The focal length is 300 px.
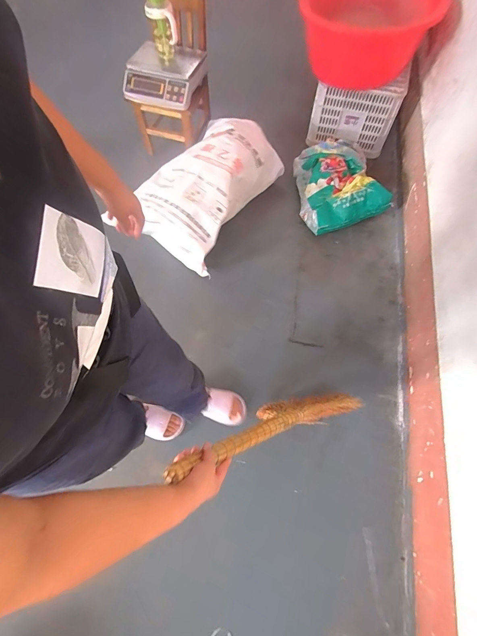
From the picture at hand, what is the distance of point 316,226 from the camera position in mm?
1425

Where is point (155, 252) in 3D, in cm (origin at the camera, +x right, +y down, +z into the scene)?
(-37.9, -30.0, 137.7)

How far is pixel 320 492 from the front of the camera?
1.043 m

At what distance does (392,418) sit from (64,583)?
3.692 ft

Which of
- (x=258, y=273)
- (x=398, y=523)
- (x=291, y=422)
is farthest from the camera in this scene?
(x=258, y=273)

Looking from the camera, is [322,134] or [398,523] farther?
[322,134]

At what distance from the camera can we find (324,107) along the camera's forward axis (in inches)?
64.66

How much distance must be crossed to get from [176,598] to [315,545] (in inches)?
18.98

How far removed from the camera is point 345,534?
0.981 metres

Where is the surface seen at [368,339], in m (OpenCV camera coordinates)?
(0.533, 0.090, 1.245)

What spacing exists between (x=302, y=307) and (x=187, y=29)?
1.419 metres

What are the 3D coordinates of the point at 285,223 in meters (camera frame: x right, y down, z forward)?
(0.240, -0.485, 1.548)

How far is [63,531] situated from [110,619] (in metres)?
1.010

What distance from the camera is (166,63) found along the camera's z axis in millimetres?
1423

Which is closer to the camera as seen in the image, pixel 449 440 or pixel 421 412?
pixel 449 440

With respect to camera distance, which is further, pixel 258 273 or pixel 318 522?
pixel 258 273

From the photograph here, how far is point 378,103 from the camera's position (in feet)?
5.061

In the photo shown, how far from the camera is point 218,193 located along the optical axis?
49.43 inches

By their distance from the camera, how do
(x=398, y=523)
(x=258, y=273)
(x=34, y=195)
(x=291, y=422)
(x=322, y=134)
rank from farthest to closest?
(x=322, y=134), (x=258, y=273), (x=398, y=523), (x=291, y=422), (x=34, y=195)

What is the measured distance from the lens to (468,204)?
1053mm

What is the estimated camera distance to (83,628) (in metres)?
0.947

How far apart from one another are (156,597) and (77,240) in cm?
125.2

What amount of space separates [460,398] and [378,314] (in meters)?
0.529
